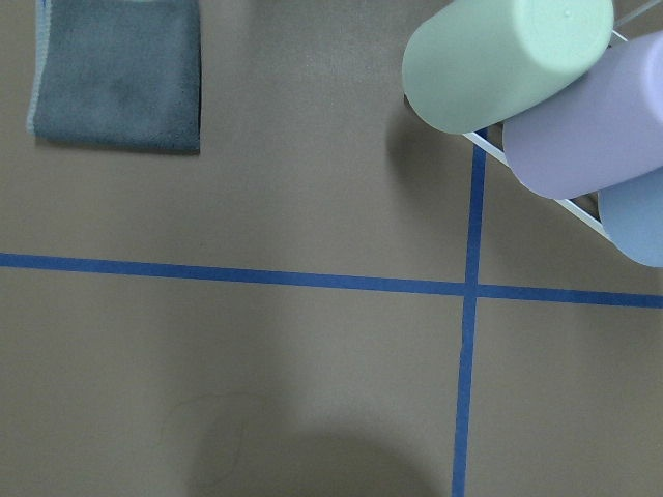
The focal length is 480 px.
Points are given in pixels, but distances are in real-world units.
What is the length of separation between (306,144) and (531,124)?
6.43 inches

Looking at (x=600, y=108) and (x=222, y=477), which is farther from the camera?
(x=222, y=477)

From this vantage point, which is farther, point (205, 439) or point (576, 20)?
point (205, 439)

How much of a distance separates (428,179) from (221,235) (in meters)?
0.164

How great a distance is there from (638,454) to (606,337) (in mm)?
94

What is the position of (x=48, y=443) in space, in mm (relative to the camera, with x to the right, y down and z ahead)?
(-215, 149, 360)

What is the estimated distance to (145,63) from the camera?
358 millimetres

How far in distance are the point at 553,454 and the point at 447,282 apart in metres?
0.155

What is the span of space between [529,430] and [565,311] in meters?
0.095

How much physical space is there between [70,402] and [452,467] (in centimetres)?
29.3

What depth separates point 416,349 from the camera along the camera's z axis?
36.6 centimetres

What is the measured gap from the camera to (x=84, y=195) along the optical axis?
1.194ft

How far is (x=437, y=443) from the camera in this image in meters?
0.365

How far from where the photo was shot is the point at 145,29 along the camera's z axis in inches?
14.15

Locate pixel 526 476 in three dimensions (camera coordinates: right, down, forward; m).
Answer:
(0.148, 0.176, 0.365)

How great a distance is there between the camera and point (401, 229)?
367 mm

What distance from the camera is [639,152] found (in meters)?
0.230

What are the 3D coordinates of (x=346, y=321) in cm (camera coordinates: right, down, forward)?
(1.0, 5.7, 36.5)

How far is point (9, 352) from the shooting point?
1.185 ft

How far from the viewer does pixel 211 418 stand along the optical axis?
0.363 m

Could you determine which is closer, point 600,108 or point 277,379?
point 600,108
